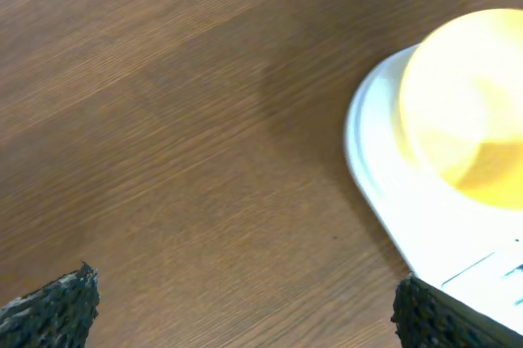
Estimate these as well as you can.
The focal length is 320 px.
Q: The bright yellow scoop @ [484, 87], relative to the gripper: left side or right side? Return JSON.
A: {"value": "right"}
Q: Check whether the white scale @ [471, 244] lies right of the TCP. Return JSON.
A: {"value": true}
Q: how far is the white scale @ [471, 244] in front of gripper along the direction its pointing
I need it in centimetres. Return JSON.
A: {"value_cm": 11.3}
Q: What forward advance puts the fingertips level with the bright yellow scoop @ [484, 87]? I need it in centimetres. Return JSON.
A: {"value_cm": 15.7}
